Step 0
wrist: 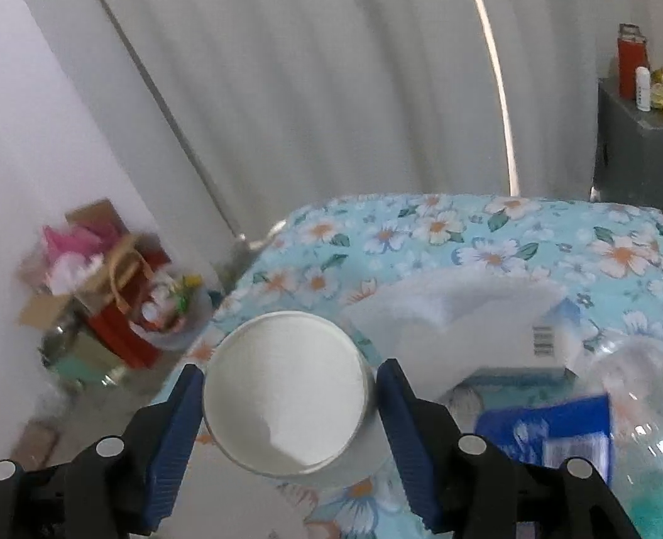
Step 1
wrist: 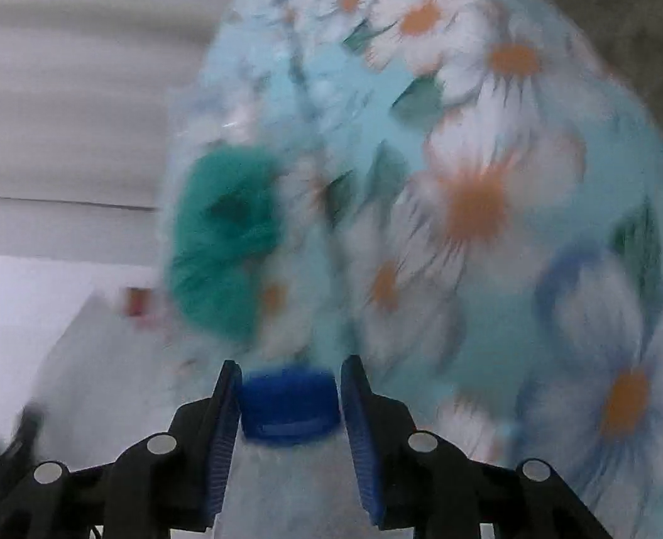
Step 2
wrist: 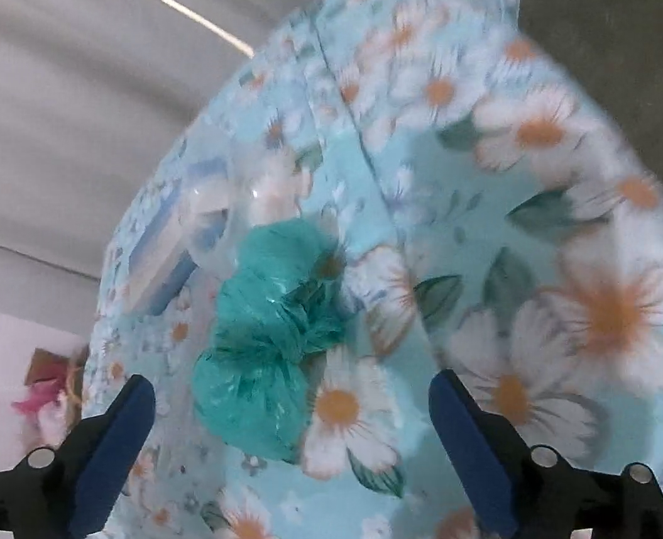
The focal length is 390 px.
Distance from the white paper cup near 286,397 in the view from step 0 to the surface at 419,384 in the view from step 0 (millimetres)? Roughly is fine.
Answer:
199 mm.
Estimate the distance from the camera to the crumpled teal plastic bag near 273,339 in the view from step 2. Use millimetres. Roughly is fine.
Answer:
153 mm.
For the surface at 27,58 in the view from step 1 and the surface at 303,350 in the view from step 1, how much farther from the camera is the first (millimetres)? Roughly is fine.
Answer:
580 mm.
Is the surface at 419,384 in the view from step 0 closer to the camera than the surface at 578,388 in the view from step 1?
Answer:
No.
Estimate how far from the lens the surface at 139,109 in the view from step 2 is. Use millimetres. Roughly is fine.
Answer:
960 mm.
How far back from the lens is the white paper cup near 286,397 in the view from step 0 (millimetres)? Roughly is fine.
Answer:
113 mm.
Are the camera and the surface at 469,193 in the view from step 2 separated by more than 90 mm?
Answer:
Yes.
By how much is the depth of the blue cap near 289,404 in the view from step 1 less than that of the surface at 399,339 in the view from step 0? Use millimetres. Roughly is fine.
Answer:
228 mm.
